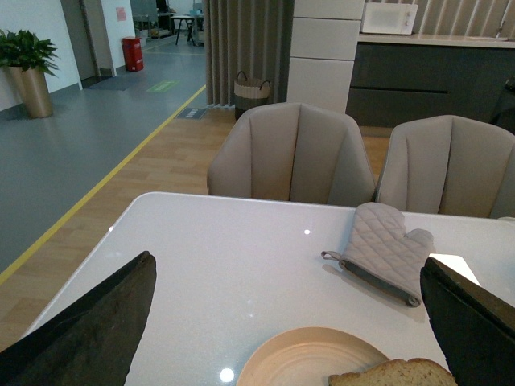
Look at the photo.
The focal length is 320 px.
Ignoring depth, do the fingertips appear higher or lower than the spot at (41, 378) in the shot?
The fingertips are higher in the shot.
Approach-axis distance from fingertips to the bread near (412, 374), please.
Approximately 14.9 cm.
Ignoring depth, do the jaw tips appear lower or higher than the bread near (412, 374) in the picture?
The jaw tips are higher in the picture.
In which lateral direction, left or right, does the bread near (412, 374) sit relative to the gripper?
I'm going with right.
